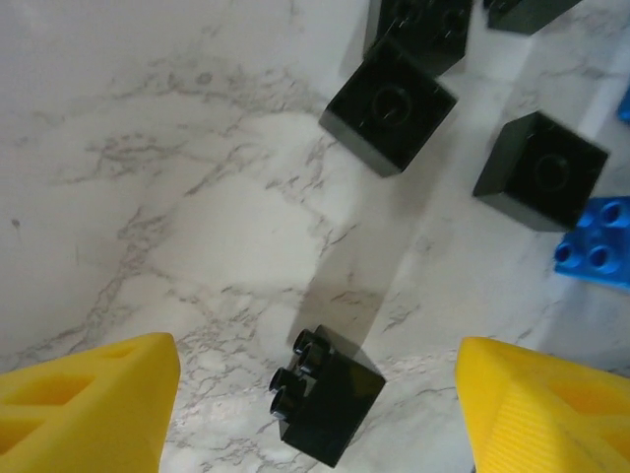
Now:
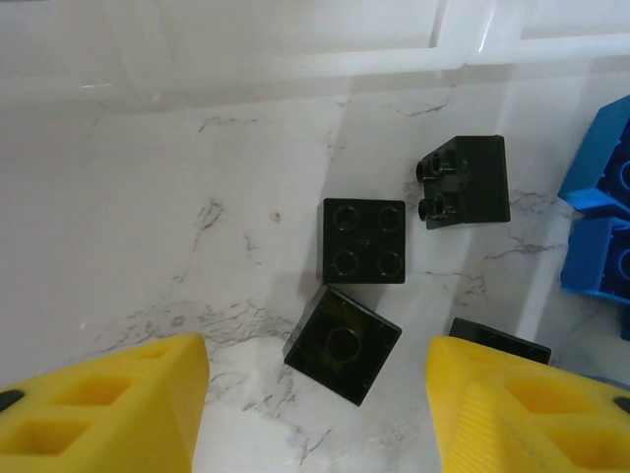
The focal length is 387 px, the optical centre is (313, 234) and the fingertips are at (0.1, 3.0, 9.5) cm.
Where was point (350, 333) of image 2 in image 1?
[399, 94]
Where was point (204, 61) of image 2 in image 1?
out of view
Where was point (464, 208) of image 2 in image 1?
out of view
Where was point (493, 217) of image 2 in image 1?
out of view
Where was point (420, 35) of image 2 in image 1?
out of view
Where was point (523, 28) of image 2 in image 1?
out of view
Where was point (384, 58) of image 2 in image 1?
out of view
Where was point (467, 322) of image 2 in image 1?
[523, 117]
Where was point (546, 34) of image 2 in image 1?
out of view
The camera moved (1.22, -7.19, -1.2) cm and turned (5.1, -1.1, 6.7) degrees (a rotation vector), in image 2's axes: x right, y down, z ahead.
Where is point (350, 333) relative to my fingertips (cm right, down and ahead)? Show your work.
In image 1: (399, 94)
Lens distortion: small
Corrected for the turn = (399, 94) rotated by (-5.1, 1.1, -6.7) degrees = (390, 122)
Disparity in y = 122 - 333 = -211 px
Pixels from centre = 122 - 234 = -112 px
Depth = (focal length × move down - pixels from centre × move ahead) / disparity = (387 × (-7.19) - (-112) × (-1.2)) / (-211) = (-2782.53 - 134.4) / (-211) = -2916.93 / (-211) = 13.8 cm
Right of the camera = (x - centre x) × depth / focal length = (350 - 313) × 13.8 / 387 = 1.3 cm
Down from the camera = (y - centre y) × depth / focal length = (333 - 234) × 13.8 / 387 = 3.5 cm
Offset = (right, down, depth) - fingertips = (1.3, 3.5, 13.8) - (0.1, 3.0, 9.5) = (1.2, 0.5, 4.3) cm
Is that point where the fingertips would close? no
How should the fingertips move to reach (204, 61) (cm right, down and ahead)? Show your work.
In image 1: out of view, so can't triangulate
Estimated depth ≈ 12.5 cm
Right of the camera = (x - centre x) × depth / focal length = (204 - 313) × 12.5 / 387 = -3.5 cm
Down from the camera = (y - centre y) × depth / focal length = (61 - 234) × 12.5 / 387 = -5.6 cm
Offset = (right, down, depth) - fingertips = (-3.5, -5.6, 12.5) - (0.1, 3.0, 9.5) = (-3.6, -8.6, 3.0) cm
Is that point where the fingertips would close? no
